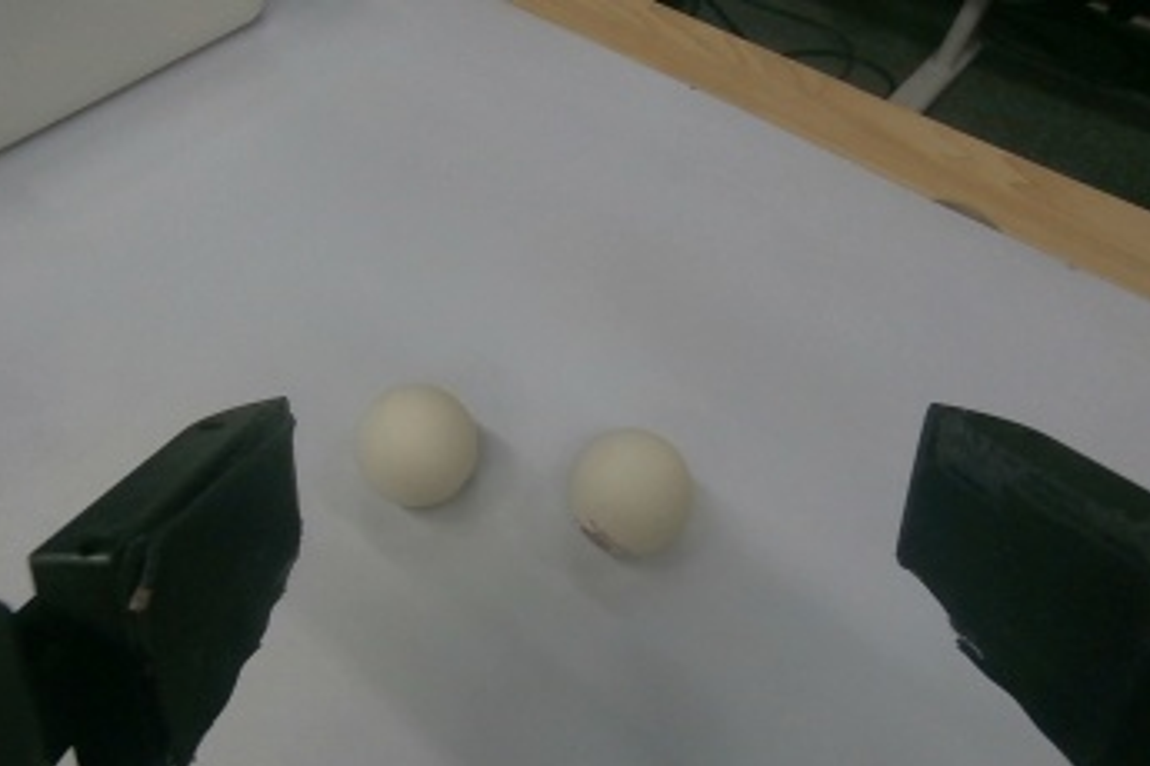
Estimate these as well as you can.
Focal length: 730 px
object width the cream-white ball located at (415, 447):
38 mm
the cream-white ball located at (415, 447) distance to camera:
221 mm
